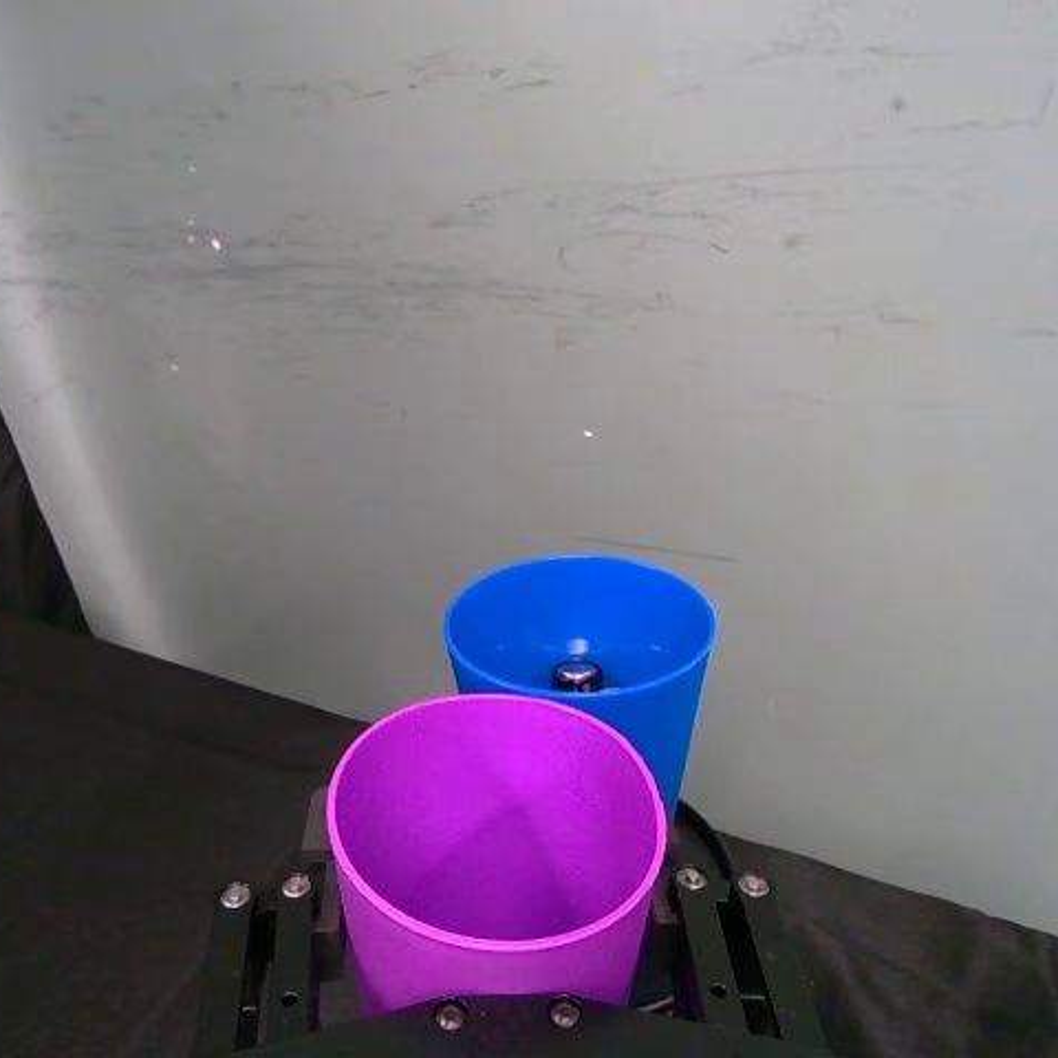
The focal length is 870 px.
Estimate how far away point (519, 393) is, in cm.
64.6
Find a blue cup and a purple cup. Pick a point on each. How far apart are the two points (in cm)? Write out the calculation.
Blue cup: at (624, 618), depth ~ 24.2 cm
Purple cup: at (497, 821), depth ~ 15.0 cm
Difference across the image ~ 5.1 cm
Depth difference = 24.2 - 15.0 = 9.2 cm
Total distance = sqrt(difference across the image**2 + depth difference**2) = sqrt(5.1**2 + 9.2**2) = 10.5 cm
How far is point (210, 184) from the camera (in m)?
0.692
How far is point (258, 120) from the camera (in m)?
0.644
